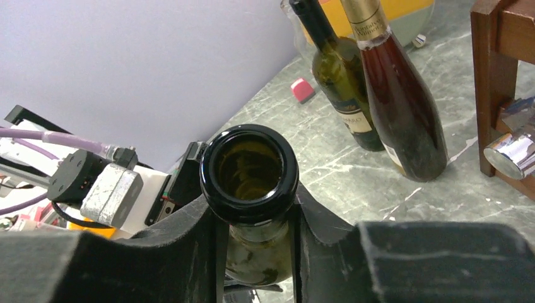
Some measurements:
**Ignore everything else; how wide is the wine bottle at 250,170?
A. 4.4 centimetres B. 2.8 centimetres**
B. 2.8 centimetres

